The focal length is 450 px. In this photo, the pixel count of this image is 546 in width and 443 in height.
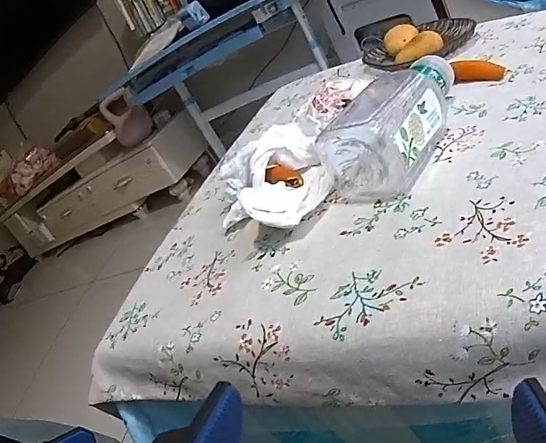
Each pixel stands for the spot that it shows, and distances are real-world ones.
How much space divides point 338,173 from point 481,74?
0.641 feet

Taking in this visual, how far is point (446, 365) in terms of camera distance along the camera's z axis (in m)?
0.186

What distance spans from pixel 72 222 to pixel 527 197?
95.95 inches

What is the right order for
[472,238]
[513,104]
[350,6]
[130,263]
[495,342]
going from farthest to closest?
1. [130,263]
2. [350,6]
3. [513,104]
4. [472,238]
5. [495,342]

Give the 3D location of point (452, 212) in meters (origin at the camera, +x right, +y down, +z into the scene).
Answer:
(0.103, -0.007, 0.243)

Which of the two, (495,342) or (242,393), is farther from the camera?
(242,393)

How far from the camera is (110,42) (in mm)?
1952

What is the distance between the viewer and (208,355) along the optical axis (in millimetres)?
262

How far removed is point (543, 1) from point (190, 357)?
1.285 meters

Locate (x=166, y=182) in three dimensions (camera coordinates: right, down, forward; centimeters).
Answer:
(-44.9, -16.7, 182.9)

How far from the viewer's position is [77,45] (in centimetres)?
202.5

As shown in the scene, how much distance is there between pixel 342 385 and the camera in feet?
0.725

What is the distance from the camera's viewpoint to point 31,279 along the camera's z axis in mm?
2603

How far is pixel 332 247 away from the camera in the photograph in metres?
0.277

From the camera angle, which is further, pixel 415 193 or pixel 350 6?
pixel 350 6

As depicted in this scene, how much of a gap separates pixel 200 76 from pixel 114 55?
0.540 meters

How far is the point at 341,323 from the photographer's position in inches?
8.55

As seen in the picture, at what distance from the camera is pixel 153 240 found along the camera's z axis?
1.775 meters

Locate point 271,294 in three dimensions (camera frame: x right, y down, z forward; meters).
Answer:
(-0.001, 0.044, 0.268)

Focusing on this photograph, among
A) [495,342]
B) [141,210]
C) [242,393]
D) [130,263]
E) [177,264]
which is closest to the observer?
[495,342]

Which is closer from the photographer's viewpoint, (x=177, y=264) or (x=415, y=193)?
(x=415, y=193)

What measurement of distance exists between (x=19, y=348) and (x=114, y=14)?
5.320 feet

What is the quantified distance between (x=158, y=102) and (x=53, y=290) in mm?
1089
